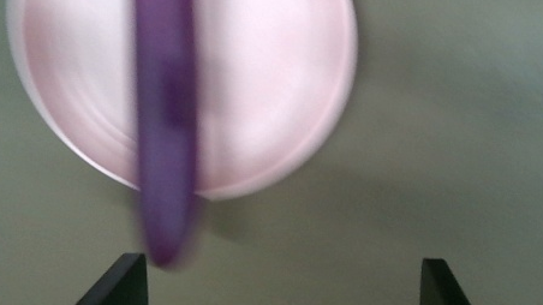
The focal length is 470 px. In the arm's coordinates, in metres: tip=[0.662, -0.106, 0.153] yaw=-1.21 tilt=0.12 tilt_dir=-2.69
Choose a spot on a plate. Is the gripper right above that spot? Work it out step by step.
Plate: at (274, 45)
Going straight down, the gripper lands at: (294, 163)
Error right in the image: about -0.010 m
Error up in the image: about 0.074 m
Image right, in the arm's axes = (cos(yaw), sin(yaw)) = (cos(-1.21), sin(-1.21)) = (0.353, -0.936)
Image up, in the arm's axes = (-sin(yaw), cos(yaw)) = (0.936, 0.353)
Move = error right * image right + error up * image up = -0.010 * (0.353, -0.936) + 0.074 * (0.936, 0.353) = (0.066, 0.035) m
New position = tip + move = (0.662, -0.106) + (0.066, 0.035) = (0.728, -0.071) m
Distance to move = sqrt(0.066^2 + 0.035^2) = 0.075 m
Lined up (within 0.02 m)? 0.075 >= 0.02, so no
